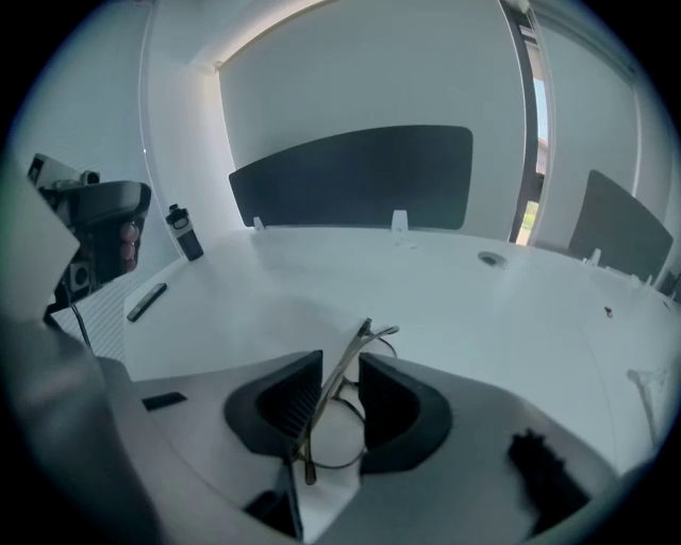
Please tell me the depth of the white desk at x=457, y=286 as seen from the camera. Use centimeters. Number only.

22.4

Please tell me the depth of pixel x=450, y=201 as seen from the camera. Use centimeters. Number only.

32.2

Please tell me the depth of pixel x=300, y=300 as seen from the camera. Use centimeters. Number only.

24.8

Please tell me the depth of pixel x=345, y=364 as seen from the camera. Use centimeters. Number only.

15.6

Please tell me the depth of pixel x=204, y=169 as seen from the camera. Use centimeters. Number only.

59.6

